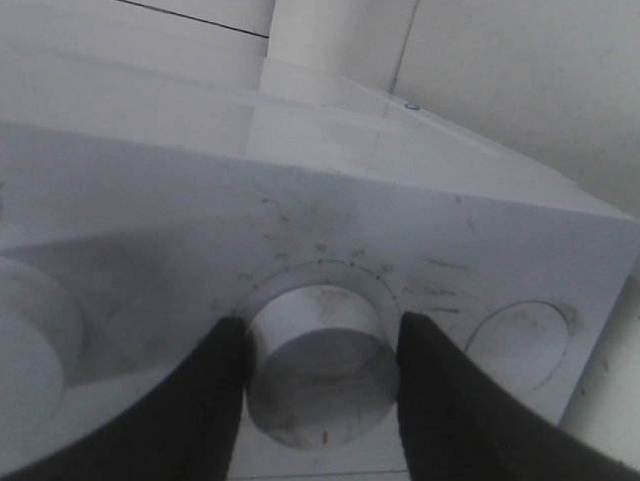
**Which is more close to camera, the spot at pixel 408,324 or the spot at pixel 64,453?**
spot at pixel 64,453

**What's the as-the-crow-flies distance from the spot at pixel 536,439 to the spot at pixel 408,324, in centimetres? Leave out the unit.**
4.2

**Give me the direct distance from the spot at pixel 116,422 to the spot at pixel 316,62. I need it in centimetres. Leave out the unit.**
56.8

